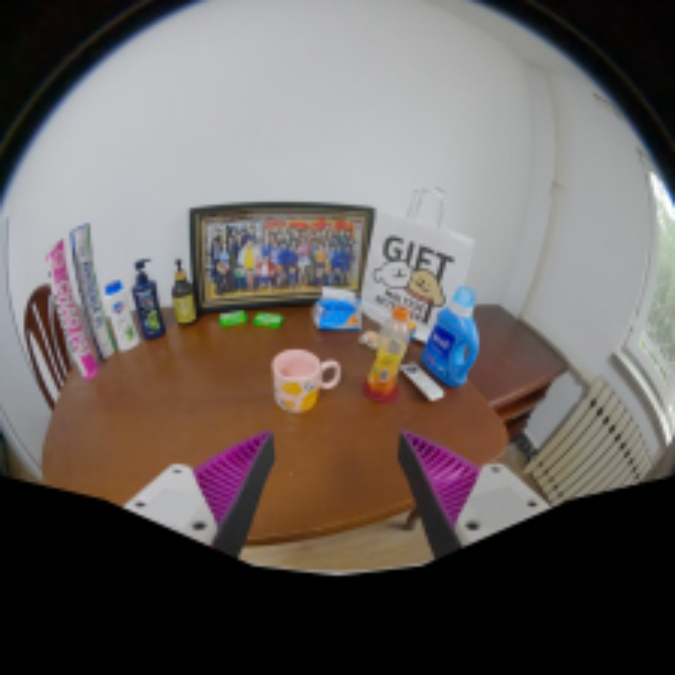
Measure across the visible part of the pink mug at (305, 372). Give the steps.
Physical size ≈ 12.5 cm
Edges: (305, 351), (305, 411)
Apparent size = 411 - 351 = 60 px
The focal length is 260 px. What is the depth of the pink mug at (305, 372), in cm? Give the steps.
Distance = focal length × physical size / apparent size = 260 × 12.5 / 60 = 54.2 cm
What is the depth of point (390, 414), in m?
0.552
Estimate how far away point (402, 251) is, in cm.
72.9
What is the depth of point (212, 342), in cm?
68.8
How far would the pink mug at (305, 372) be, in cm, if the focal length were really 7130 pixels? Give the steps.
Distance = focal length × physical size / apparent size = 7130 × 12.5 / 60 = 1485.4 cm
